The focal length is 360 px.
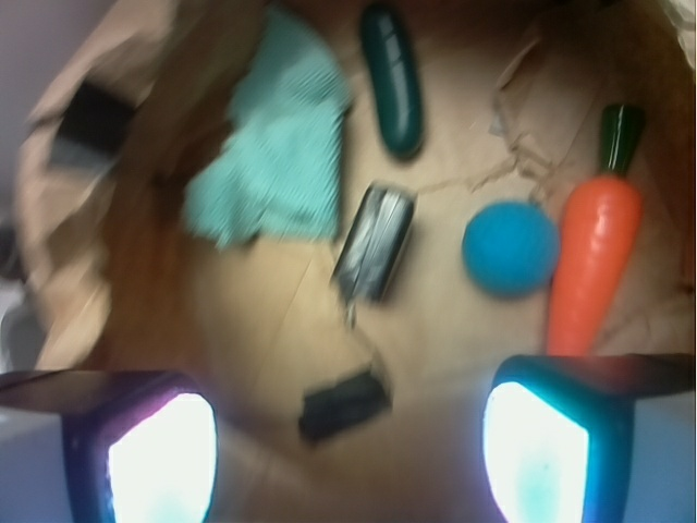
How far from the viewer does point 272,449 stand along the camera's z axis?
203 millimetres

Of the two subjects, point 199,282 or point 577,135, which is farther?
point 199,282

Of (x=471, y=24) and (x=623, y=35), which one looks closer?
(x=623, y=35)

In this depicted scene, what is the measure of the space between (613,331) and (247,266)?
7.29 inches

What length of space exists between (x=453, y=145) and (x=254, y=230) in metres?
0.112

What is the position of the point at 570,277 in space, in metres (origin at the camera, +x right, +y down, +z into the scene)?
(0.098, 0.004, 0.143)

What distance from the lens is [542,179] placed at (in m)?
0.163

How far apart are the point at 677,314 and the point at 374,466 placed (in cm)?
16.3

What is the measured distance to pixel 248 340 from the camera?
205 mm

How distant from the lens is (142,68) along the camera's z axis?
0.128m

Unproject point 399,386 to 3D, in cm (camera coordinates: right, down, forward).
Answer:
(3.5, 6.1, 18.4)

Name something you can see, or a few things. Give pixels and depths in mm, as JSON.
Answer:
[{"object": "teal cloth", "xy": [272, 142], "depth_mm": 170}, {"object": "dark green capsule", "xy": [392, 78], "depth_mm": 167}, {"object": "blue ball", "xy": [510, 250], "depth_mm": 138}, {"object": "orange carrot", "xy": [595, 256], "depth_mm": 137}, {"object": "black box", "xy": [374, 241], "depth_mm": 152}]

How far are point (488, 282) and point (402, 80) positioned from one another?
0.101m

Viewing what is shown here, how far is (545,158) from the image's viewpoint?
0.531ft

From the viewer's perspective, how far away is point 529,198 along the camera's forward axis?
16.5 centimetres

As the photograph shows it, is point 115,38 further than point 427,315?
No

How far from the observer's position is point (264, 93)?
178 millimetres

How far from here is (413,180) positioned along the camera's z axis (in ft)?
0.596
